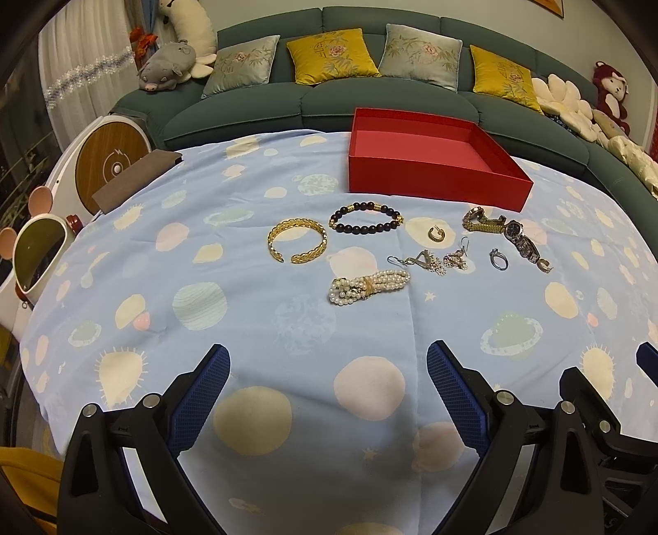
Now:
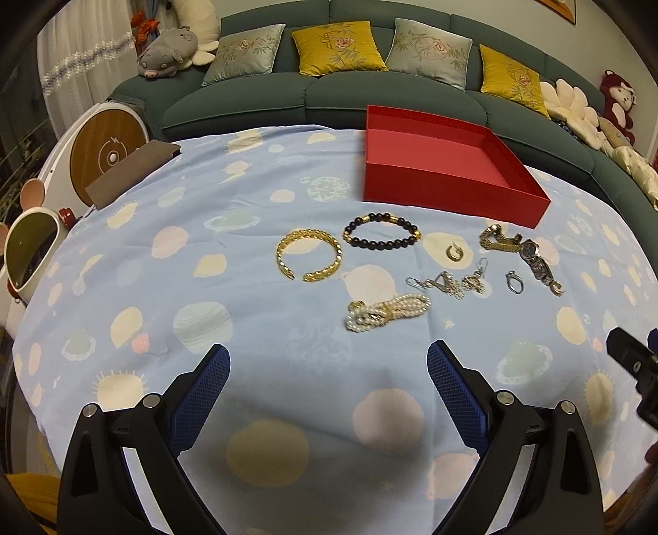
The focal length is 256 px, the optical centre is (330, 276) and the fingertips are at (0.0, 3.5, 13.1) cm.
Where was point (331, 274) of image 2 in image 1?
[317, 256]
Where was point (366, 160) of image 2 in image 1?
[349, 154]
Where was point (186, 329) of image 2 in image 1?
[183, 307]
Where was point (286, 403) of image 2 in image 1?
[271, 371]
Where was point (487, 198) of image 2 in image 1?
[469, 184]
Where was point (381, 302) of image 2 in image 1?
[362, 277]
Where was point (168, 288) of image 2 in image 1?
[170, 275]
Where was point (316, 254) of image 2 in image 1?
[304, 239]
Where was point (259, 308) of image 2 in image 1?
[251, 288]
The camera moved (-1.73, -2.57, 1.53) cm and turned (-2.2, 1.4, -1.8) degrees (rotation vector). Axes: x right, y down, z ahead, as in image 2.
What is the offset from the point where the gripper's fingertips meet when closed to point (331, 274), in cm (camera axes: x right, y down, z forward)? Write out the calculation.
In image 1: (317, 256)
Lens distortion: small
With the camera's turn undone = (317, 256) rotated by (2.2, -1.4, 1.8) degrees = (311, 246)
Disparity in y = 246 − 274 = -28 px
Pixels from centre = 246 − 276 = -30 px
Depth = (focal length × move down − pixels from centre × move ahead) ÷ disparity = (256 × (-2.57) − (-30) × 1.53) ÷ (-28) = (-657.92 − (-45.9)) ÷ (-28) = -612.02 ÷ (-28) = 21.9 cm
Right of the camera = (x − centre x) × depth ÷ focal length = (331 − 330) × 21.9 ÷ 256 = 0.1 cm
Down from the camera = (y − centre y) × depth ÷ focal length = (274 − 276) × 21.9 ÷ 256 = -0.2 cm
Offset = (right, down, depth) − fingertips = (0.1, -0.2, 21.9) − (0.0, 3.5, 13.1) = (0.1, -3.7, 8.8) cm
Between the fingers? no
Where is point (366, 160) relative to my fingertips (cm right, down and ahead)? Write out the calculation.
In image 1: (349, 154)
Lens distortion: small
With the camera's turn undone = (349, 154) rotated by (2.2, -1.4, 1.8) degrees = (347, 143)
Disparity in x = 347 − 366 = -19 px
Pixels from centre = 347 − 330 = 17 px
Depth = (focal length × move right − pixels from centre × move ahead) ÷ disparity = (256 × (-1.73) − 17 × 1.53) ÷ (-19) = (-442.88 − 26.01) ÷ (-19) = -468.89 ÷ (-19) = 24.7 cm
Right of the camera ≈ 3.8 cm
Down from the camera ≈ -12.2 cm
Offset = (right, down, depth) − fingertips = (3.8, -12.2, 24.7) − (0.0, 3.5, 13.1) = (3.8, -15.7, 11.6) cm
Between the fingers? no
